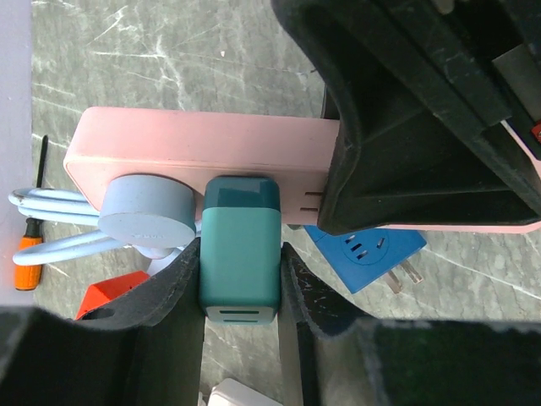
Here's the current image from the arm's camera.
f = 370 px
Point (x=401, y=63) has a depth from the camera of 2.3 in.
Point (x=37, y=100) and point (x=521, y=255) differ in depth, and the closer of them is point (x=521, y=255).
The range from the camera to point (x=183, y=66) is 14.2 in.
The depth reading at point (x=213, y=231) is 4.6 in.
